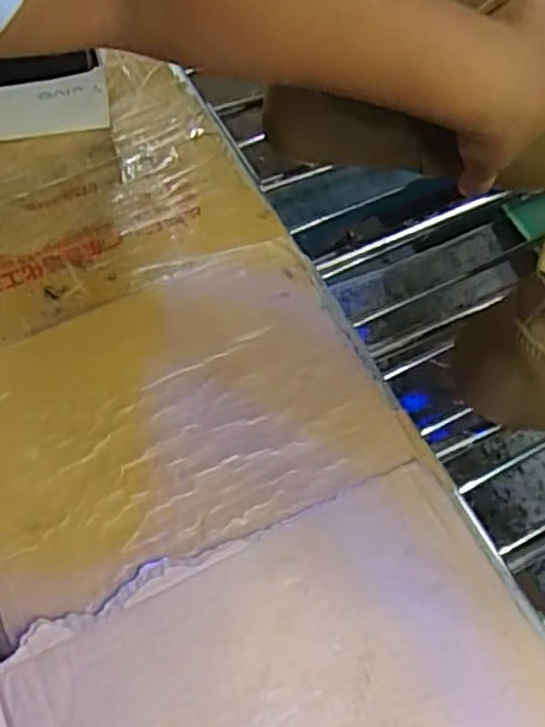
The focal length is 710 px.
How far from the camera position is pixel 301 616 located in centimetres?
33.9

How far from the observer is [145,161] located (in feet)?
1.449

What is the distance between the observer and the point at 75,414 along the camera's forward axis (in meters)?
0.360

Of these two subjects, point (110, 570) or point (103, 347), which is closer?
point (110, 570)

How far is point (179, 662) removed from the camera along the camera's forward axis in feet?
1.050

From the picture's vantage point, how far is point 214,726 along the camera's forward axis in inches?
12.28

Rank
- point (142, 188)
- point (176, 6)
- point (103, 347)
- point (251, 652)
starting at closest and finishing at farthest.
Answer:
point (176, 6)
point (251, 652)
point (103, 347)
point (142, 188)

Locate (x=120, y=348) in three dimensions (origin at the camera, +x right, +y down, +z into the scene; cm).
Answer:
(-8.4, -0.8, 38.1)

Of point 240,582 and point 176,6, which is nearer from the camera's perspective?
point 176,6

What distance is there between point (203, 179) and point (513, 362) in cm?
20.9

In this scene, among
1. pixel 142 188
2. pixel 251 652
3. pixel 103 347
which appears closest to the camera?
pixel 251 652

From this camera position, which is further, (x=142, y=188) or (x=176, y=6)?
(x=142, y=188)

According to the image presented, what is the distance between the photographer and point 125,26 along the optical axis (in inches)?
11.69

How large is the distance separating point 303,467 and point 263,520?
3.5 centimetres

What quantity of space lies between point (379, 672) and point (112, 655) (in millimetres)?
123

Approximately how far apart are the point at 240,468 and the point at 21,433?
0.375ft

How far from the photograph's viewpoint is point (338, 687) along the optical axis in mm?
329

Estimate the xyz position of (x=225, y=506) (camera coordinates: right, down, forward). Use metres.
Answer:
(-0.025, 0.073, 0.357)

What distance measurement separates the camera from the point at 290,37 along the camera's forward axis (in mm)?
329

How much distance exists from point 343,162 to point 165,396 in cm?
23.9

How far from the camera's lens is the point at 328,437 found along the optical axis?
0.380 metres

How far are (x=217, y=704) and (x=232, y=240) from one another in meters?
0.252

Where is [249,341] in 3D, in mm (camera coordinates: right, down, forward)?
(-15, -12, 394)
